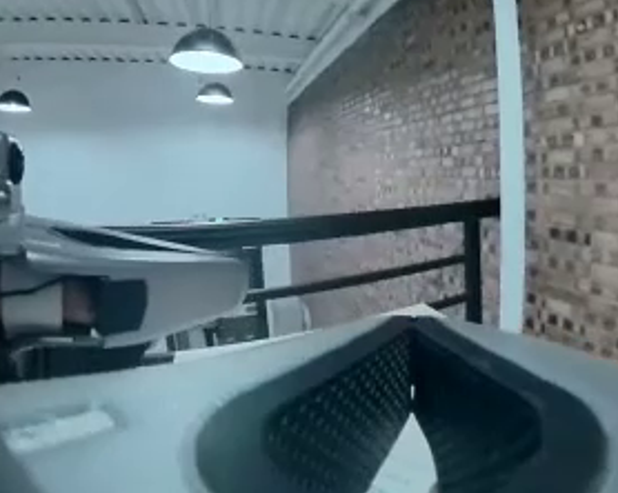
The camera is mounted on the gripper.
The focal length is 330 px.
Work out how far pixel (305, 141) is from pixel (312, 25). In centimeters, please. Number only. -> 161.8
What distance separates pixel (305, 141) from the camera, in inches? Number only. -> 186.9
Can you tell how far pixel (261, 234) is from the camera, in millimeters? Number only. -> 1087
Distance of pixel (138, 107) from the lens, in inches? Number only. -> 204.4
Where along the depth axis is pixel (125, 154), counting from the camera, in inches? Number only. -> 209.3
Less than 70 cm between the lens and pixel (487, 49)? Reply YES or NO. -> NO
